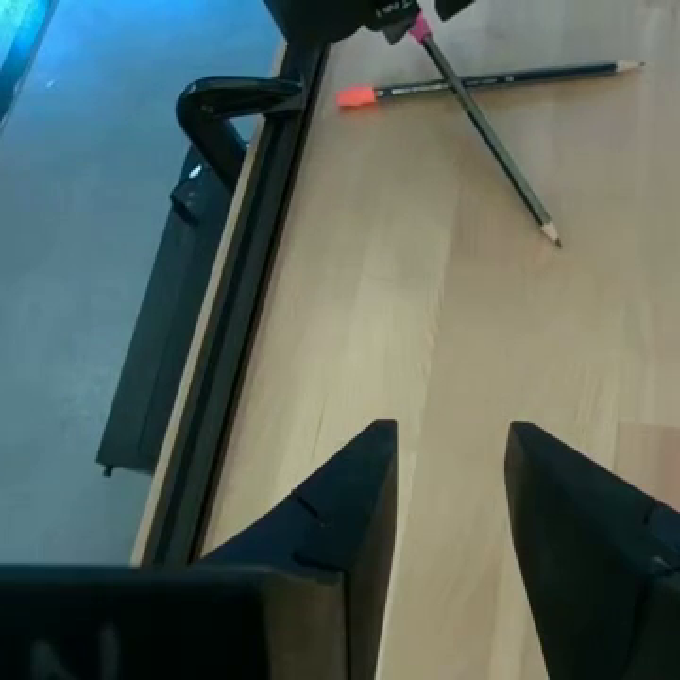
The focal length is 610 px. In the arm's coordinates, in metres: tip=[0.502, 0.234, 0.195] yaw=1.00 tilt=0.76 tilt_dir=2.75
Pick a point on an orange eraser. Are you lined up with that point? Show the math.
Orange eraser: at (357, 95)
Going straight down, the gripper lands at: (490, 544)
Offset right in the image ≈ -0.065 m
Offset up in the image ≈ 0.262 m
Image right, in the arm's axes = (cos(yaw), sin(yaw)) = (cos(1.00), sin(1.00)) = (0.540, 0.841)
Image up, in the arm's axes = (-sin(yaw), cos(yaw)) = (-0.841, 0.540)
Move = offset right * image right + offset up * image up = -0.065 * (0.540, 0.841) + 0.262 * (-0.841, 0.540) = (-0.255, 0.087) m
New position = tip + move = (0.502, 0.234) + (-0.255, 0.087) = (0.247, 0.321) m
Length of the move = sqrt((-0.255)^2 + 0.087^2) = 0.269 m
Lined up (within 0.02 m)? 0.269 >= 0.02, so no
